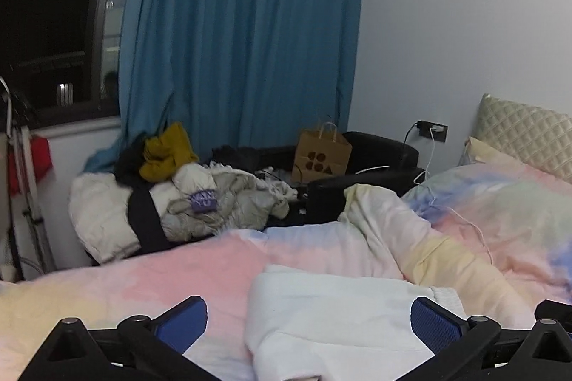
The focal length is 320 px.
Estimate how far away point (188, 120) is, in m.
1.541
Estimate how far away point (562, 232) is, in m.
0.611
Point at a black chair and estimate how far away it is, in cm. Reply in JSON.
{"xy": [374, 157], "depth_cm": 177.1}
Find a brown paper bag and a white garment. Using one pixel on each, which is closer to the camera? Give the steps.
Brown paper bag: pixel (321, 159), depth ~ 178.8 cm
White garment: pixel (331, 323), depth ~ 45.6 cm
Comparison: 45.6 < 178.8
Closer: white garment
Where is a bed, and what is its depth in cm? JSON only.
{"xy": [93, 302], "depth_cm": 46.1}
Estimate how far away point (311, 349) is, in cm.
40.2
